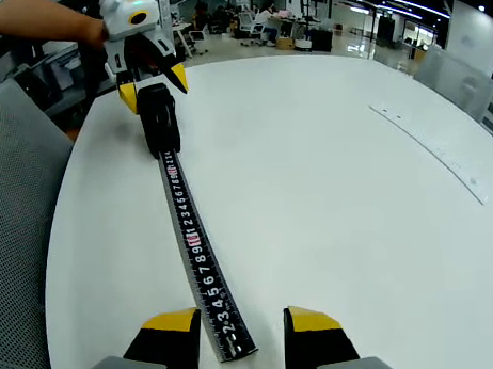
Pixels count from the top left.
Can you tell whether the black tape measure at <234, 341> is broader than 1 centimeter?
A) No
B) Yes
B
